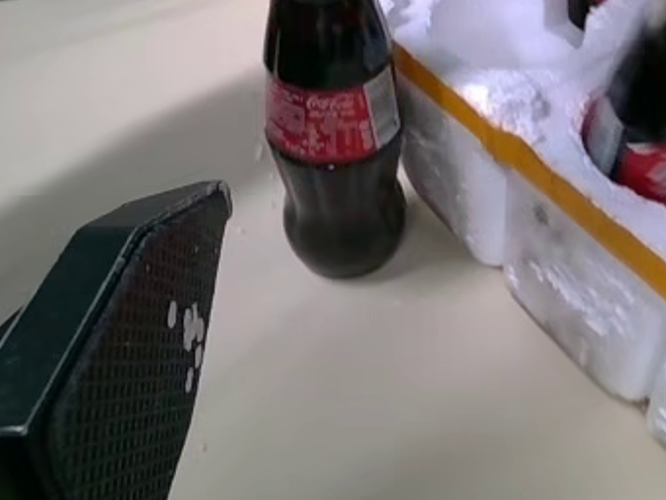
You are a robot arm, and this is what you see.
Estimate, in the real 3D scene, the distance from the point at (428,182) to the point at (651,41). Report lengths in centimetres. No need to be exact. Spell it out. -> Thirteen centimetres.
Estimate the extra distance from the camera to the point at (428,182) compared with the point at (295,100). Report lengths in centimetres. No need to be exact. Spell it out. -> Seven centimetres.
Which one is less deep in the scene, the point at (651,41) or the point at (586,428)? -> The point at (651,41).
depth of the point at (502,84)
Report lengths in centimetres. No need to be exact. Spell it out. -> Twenty-eight centimetres.
